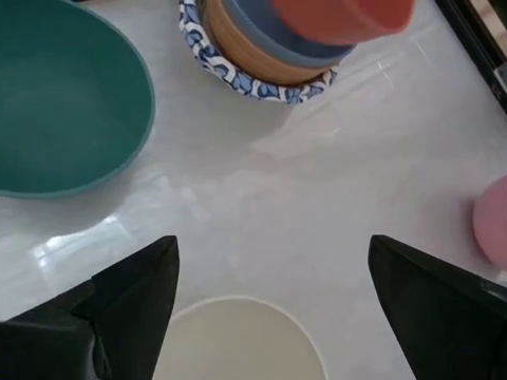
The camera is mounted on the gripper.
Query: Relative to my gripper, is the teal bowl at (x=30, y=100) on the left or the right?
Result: Left, I think.
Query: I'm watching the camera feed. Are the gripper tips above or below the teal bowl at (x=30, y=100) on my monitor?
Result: The gripper tips appear below the teal bowl at (x=30, y=100) in the 2D image.
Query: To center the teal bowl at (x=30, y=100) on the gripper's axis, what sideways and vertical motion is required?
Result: Move the gripper 18.7 cm to the left and 3.1 cm up.
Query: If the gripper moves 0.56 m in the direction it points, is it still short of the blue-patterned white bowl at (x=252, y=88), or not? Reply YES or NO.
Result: NO
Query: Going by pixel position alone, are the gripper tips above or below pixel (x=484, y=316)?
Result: In the image, the gripper tips are above pixel (x=484, y=316).
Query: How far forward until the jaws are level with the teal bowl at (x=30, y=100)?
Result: Around 19.2 cm to go.
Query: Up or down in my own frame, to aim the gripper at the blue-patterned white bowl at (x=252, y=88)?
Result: You'd move up.
